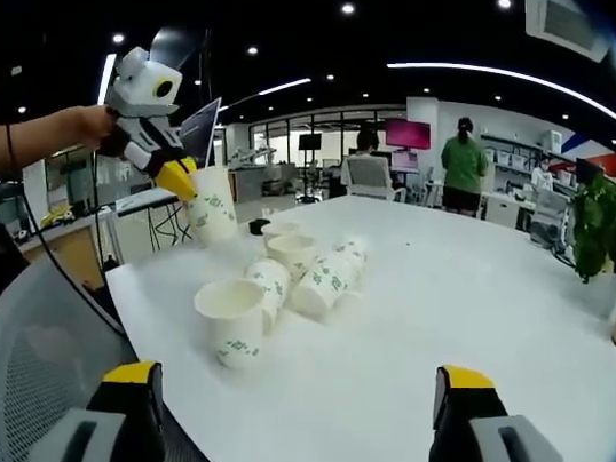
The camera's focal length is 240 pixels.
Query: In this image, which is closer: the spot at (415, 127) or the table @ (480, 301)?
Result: The table @ (480, 301)
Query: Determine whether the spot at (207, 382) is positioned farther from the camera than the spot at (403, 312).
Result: No
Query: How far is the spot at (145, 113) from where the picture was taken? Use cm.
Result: 20.4 centimeters
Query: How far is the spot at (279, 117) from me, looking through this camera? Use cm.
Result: 458.7 centimeters
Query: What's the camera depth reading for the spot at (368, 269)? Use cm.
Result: 38.7 centimeters
